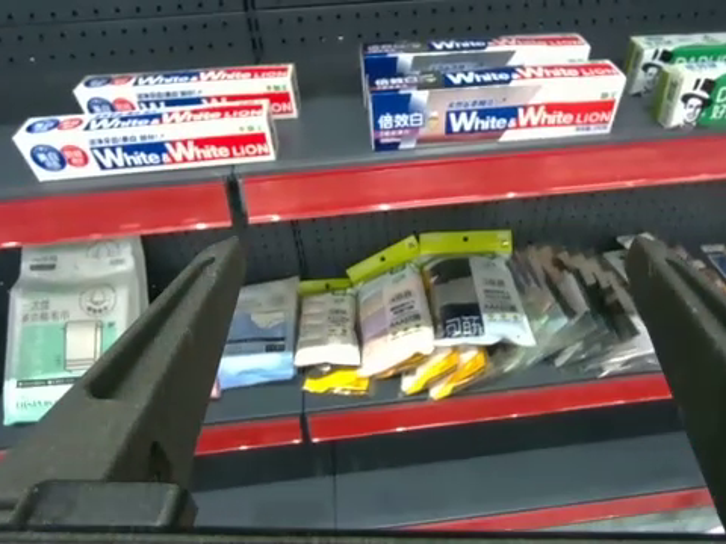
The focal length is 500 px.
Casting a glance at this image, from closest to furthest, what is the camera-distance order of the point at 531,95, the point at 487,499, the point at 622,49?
the point at 531,95 → the point at 622,49 → the point at 487,499

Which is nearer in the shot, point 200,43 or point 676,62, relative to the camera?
point 676,62

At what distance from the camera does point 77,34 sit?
66.1 cm

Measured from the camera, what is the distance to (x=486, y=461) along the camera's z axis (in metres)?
1.025

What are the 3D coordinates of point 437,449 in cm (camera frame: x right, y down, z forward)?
(15.6, 37.7, 106.0)

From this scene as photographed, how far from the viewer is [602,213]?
2.887 ft

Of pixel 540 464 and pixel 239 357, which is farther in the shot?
pixel 540 464

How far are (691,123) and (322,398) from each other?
0.588 m

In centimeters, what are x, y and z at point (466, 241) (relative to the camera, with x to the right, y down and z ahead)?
(17.2, -5.1, 84.2)

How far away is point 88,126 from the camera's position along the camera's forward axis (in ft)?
1.479

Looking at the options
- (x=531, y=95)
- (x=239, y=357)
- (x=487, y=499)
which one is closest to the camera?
(x=531, y=95)

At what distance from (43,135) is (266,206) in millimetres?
194

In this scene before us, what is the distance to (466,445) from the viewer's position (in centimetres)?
105.6

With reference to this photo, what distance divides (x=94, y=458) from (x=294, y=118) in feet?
1.634

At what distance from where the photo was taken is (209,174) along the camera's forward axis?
18.31 inches

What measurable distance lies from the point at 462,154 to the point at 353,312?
439 mm

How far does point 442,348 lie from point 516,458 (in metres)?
0.448

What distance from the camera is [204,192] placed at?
1.512 feet

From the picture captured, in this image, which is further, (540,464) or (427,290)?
(540,464)

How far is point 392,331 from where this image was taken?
757 millimetres

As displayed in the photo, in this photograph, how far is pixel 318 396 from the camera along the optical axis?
2.528 feet

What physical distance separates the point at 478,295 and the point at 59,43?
65.4 centimetres

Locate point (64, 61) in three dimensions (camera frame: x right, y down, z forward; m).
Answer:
(-0.389, -0.275, 0.679)
